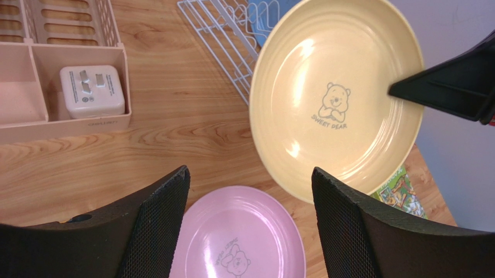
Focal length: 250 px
**To widen the gripper's gap from the white charger at (92, 91), is a move to the left or to the right needed?
(a) left (b) right**
(b) right

**What horizontal direction, left or right, takes the white charger at (92, 91) to the pink plate at (238, 238) in this picture?
(a) right (b) left**
(a) right

**Compared to the white charger at (92, 91), is the pink plate at (238, 238) down or up on screen?
(a) down (b) up**
(a) down

**Is 8.5 centimeters of forward travel enough to carry the fingertips beyond the point where they line up with the pink plate at (238, 238)?
(a) No (b) Yes**
(b) Yes

